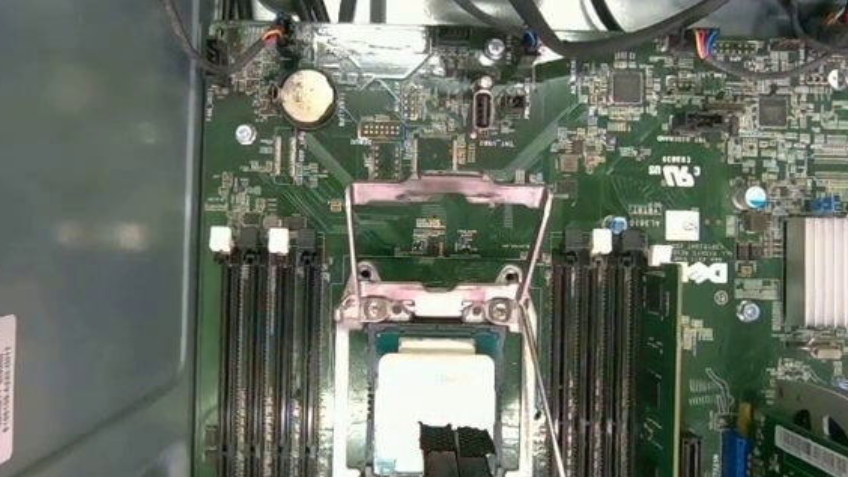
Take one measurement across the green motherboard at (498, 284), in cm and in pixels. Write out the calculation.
Physical span ≈ 23.0 cm
Endpoints: (200, 284), (788, 284)
Span in pixels = 788 − 200 = 588 px
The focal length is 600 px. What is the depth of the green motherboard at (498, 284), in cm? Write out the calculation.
Distance = focal length × physical span / span in pixels = 600 × 23.0 / 588 = 23.5 cm
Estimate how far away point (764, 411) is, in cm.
21.3
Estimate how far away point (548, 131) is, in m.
0.233
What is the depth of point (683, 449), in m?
0.223
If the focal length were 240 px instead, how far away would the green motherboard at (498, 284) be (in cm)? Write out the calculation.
Distance = focal length × physical span / span in pixels = 240 × 23.0 / 588 = 9.4 cm
